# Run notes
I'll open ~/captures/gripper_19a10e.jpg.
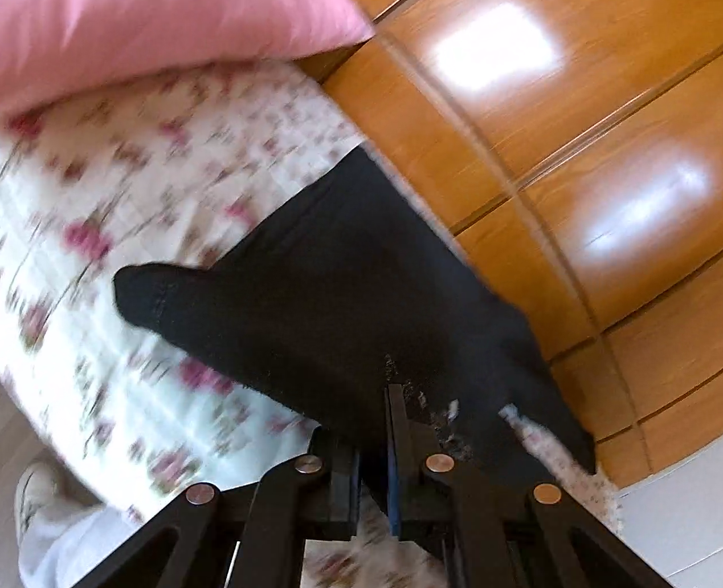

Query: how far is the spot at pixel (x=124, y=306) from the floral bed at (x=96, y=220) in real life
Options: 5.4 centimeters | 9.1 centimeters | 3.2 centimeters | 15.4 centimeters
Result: 5.4 centimeters
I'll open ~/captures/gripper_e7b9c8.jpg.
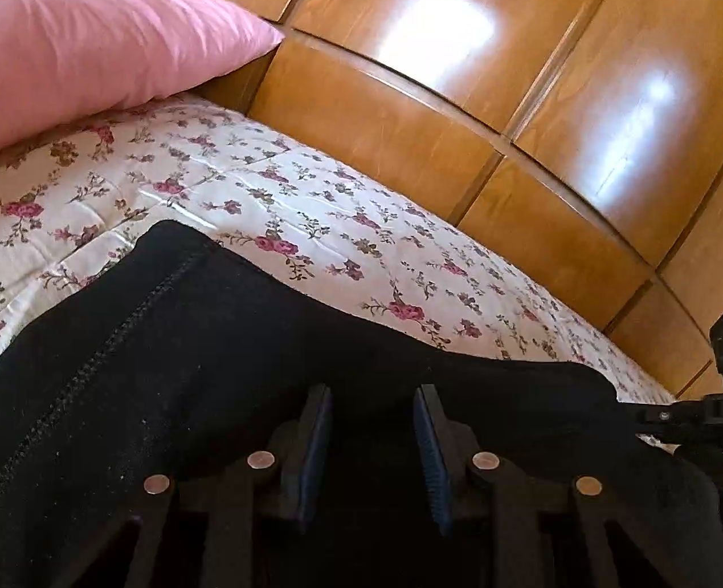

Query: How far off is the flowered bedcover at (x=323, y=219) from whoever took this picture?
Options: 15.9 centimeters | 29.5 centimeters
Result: 29.5 centimeters
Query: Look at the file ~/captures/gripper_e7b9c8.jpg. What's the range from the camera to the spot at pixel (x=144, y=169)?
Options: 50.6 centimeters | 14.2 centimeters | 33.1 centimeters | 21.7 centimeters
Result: 21.7 centimeters
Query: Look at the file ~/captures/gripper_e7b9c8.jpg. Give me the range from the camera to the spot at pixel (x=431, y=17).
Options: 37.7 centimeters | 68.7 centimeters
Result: 37.7 centimeters
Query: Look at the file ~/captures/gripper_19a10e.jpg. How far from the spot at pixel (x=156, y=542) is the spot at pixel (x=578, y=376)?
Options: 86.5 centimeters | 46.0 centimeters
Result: 86.5 centimeters
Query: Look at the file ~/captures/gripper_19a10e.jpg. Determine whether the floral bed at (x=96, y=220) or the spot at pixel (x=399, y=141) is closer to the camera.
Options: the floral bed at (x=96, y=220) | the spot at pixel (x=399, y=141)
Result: the floral bed at (x=96, y=220)
